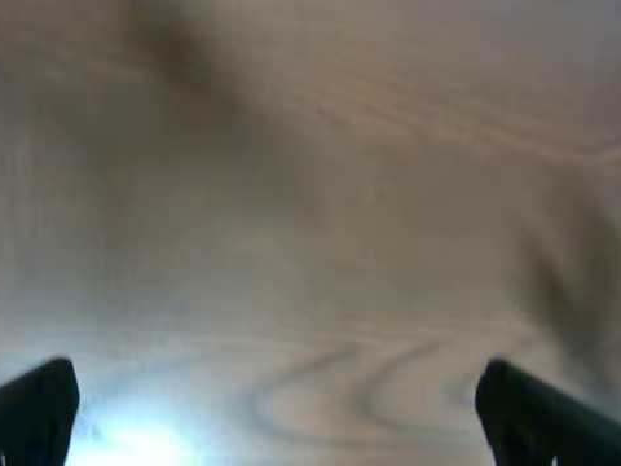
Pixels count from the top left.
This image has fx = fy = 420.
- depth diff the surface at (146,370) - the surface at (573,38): -0.22 metres
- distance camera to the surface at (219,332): 0.29 metres
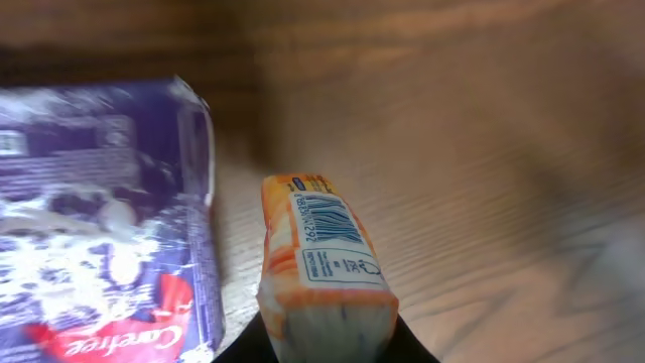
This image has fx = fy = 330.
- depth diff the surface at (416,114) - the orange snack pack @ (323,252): 0.13 metres
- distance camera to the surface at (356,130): 0.20 metres
